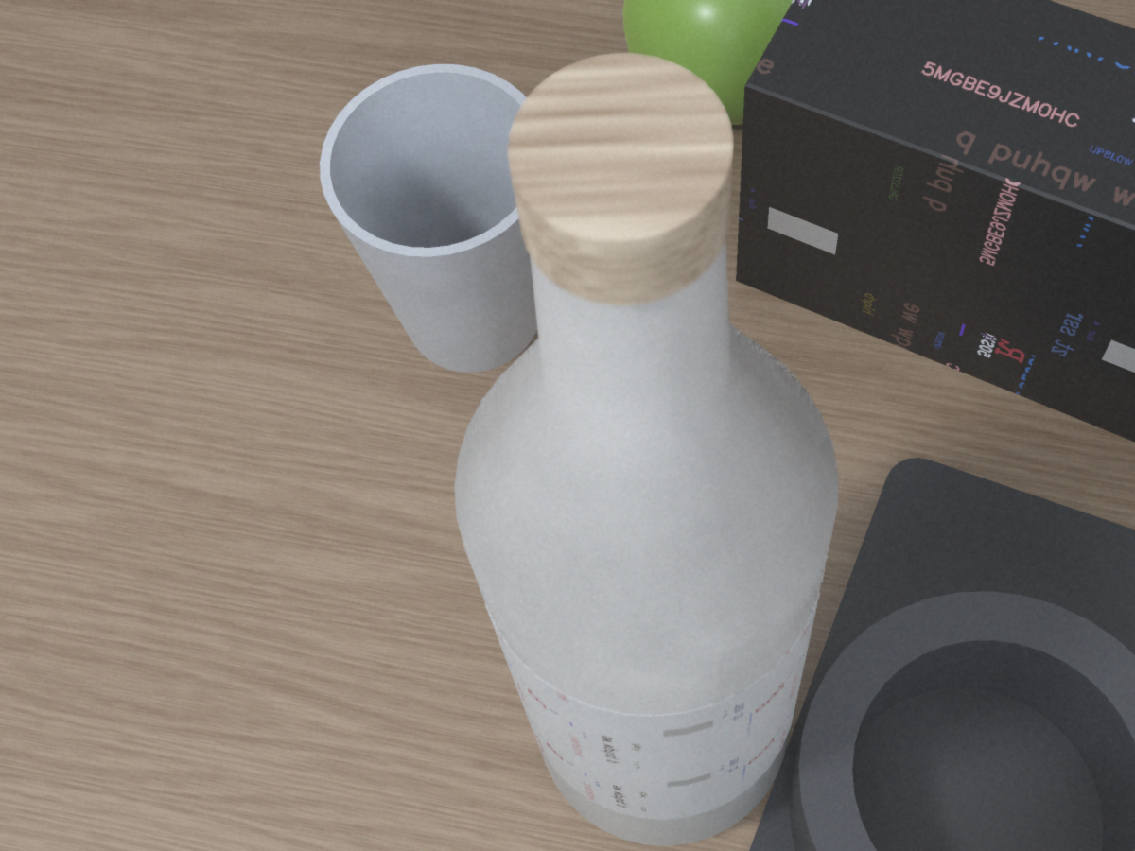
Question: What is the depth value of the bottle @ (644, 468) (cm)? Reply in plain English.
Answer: It's 26.6 cm away.

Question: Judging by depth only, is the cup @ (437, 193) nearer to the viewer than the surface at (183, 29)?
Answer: yes

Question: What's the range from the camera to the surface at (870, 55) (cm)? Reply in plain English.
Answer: 44.9 cm from the camera.

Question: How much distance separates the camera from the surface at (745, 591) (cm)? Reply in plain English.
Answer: I'd say 29.3 cm.

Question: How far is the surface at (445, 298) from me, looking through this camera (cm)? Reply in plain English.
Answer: Roughly 48.1 cm from the viewpoint.

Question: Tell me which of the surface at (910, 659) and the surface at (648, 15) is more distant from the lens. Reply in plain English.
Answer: Farther: the surface at (648, 15)

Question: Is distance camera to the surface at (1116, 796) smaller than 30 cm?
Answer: no

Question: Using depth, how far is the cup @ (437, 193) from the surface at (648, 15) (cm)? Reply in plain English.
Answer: Around 9.2 cm.

